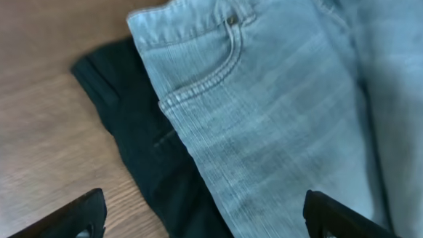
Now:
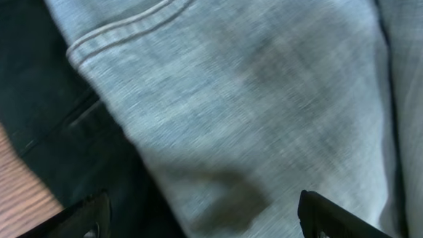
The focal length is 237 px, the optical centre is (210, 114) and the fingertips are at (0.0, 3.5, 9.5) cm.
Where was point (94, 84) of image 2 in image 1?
[171, 122]
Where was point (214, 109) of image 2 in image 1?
[242, 138]
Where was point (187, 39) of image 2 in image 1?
[226, 96]
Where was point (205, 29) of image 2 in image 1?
[237, 89]
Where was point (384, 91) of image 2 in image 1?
[365, 130]
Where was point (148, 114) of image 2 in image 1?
[201, 140]
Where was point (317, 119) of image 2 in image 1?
[309, 147]
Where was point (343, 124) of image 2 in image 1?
[327, 150]
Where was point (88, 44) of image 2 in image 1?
[170, 99]
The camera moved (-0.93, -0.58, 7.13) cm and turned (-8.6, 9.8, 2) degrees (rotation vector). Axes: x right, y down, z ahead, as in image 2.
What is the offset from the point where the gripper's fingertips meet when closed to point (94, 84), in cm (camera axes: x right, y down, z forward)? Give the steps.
In image 1: (171, 122)
Lens distortion: small
With the camera's turn undone = (171, 122) rotated by (8.6, -9.8, -2) degrees = (127, 88)
Shift in x = 127 - 94 = 33 px
Pixels from centre = 127 - 210 = -83 px
Depth = (focal length × move right - pixels from centre × move ahead) / shift = (237 × (-0.93) - (-83) × 7.13) / 33 = (-220.41 - (-591.79)) / 33 = 371.38 / 33 = 11.3 cm
Right of the camera = (x - centre x) × depth / focal length = (94 - 210) × 11.3 / 237 = -5.5 cm
Down from the camera = (y - centre y) × depth / focal length = (84 - 114) × 11.3 / 237 = -1.4 cm
From the fingertips = (right, down, depth) - fingertips = (-5.5, -1.4, 11.3) - (0.0, 3.5, 9.5) = (-5.5, -4.9, 1.8) cm
Between the fingers? no
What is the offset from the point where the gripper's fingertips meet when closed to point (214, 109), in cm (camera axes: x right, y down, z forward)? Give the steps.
In image 1: (242, 138)
Lens distortion: small
With the camera's turn undone = (242, 138) rotated by (8.6, -9.8, -2) degrees = (201, 102)
Shift in x = 201 - 214 = -13 px
Pixels from centre = 201 - 210 = -9 px
Depth = (focal length × move right - pixels from centre × move ahead) / shift = (237 × (-0.93) - (-9) × 7.13) / (-13) = (-220.41 - (-64.17)) / (-13) = -156.24 / (-13) = 12.0 cm
Right of the camera = (x - centre x) × depth / focal length = (214 - 210) × 12.0 / 237 = 0.2 cm
Down from the camera = (y - centre y) × depth / focal length = (109 - 114) × 12.0 / 237 = -0.3 cm
From the fingertips = (right, down, depth) - fingertips = (0.2, -0.3, 12.0) - (0.0, 3.5, 9.5) = (0.2, -3.8, 2.5) cm
Between the fingers? no
